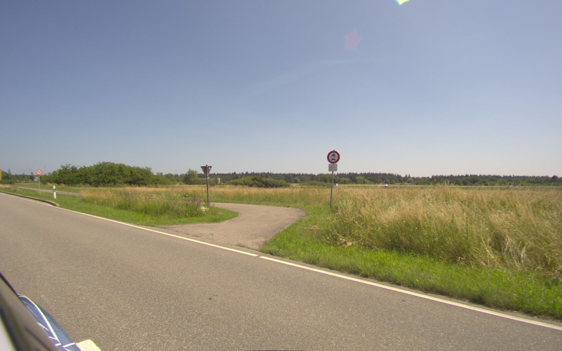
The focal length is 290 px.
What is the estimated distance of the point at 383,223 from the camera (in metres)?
7.12

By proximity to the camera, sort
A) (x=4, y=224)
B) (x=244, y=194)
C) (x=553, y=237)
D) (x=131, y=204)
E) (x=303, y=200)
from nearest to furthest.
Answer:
(x=553, y=237), (x=4, y=224), (x=131, y=204), (x=303, y=200), (x=244, y=194)

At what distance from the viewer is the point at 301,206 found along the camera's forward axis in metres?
18.6

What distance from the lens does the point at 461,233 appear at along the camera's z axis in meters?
6.25

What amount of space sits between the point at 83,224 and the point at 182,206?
3867 millimetres

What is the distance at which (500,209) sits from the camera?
779 centimetres

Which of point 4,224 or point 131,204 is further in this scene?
point 131,204

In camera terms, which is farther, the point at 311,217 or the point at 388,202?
the point at 311,217

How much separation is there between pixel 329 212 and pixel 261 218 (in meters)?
3.02

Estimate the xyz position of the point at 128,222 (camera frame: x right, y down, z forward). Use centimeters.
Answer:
(-575, 181, 1132)

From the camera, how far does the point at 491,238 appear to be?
20.0 ft

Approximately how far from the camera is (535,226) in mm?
6153

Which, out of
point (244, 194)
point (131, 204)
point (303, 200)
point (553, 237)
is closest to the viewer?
point (553, 237)

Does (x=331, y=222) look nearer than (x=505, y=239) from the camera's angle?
No

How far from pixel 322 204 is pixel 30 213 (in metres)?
15.3

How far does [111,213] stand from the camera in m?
13.9

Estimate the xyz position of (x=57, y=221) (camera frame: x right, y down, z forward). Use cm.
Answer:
(-860, 178, 1144)

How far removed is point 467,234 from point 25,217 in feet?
52.6

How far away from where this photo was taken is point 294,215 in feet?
46.0

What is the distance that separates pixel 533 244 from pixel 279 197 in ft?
54.3

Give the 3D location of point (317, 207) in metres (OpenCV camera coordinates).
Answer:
(2.31, 1.83, 16.71)

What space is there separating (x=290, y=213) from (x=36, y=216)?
457 inches

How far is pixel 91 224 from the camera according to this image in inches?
418
